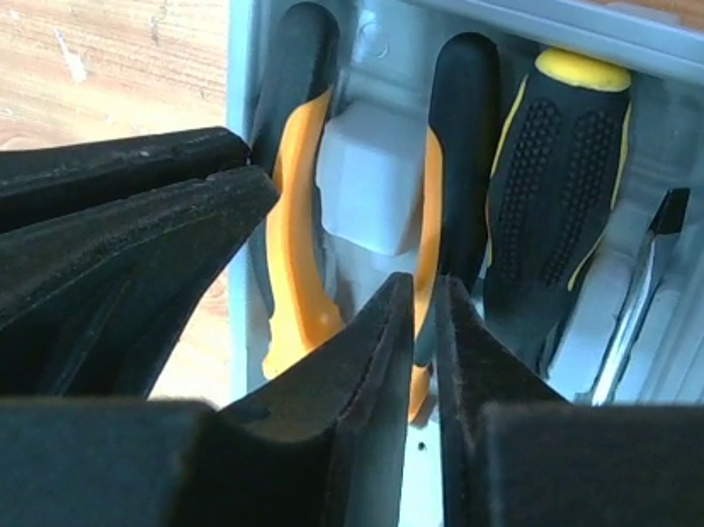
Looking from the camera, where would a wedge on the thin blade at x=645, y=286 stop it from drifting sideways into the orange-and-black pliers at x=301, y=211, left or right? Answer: left
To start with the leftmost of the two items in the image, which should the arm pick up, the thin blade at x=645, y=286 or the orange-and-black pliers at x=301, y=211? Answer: the orange-and-black pliers
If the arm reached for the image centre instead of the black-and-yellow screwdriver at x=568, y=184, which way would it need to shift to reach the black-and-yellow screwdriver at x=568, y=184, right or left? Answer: right
